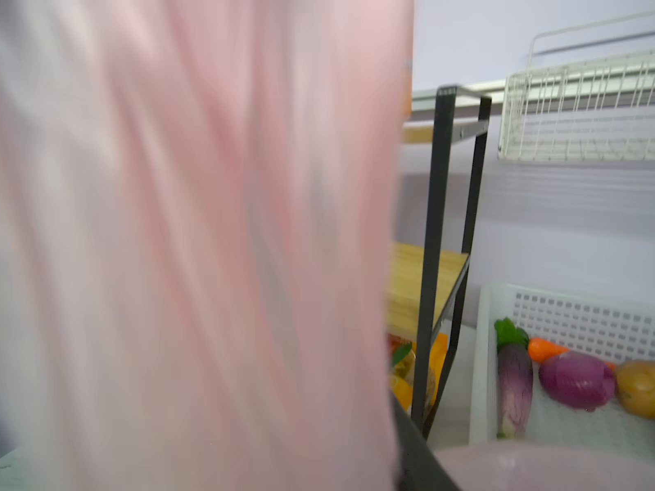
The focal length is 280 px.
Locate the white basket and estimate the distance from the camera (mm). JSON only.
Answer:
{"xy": [588, 324], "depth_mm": 425}

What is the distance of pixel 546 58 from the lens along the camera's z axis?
0.38 metres

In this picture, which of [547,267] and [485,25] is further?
[547,267]

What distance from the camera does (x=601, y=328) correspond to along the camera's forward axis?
1.374 ft

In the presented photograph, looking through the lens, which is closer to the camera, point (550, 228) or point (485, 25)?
point (485, 25)

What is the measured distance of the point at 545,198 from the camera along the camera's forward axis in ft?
1.45

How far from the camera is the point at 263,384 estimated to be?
141 mm

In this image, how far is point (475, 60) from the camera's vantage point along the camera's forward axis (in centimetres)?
42.9

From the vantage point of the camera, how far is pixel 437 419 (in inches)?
14.89

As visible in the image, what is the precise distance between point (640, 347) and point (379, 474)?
21.37 inches

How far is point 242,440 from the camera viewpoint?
68mm

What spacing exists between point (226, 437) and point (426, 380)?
19.9 centimetres

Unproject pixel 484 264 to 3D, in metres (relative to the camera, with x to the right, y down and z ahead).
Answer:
(0.287, 0.033, 0.521)

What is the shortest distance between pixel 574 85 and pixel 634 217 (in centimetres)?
18.8

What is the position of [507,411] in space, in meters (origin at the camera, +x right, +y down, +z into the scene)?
(0.219, 0.191, 0.352)

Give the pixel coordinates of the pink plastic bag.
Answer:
[163, 234]

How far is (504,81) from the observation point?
0.41m

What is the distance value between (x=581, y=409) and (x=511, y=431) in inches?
3.96
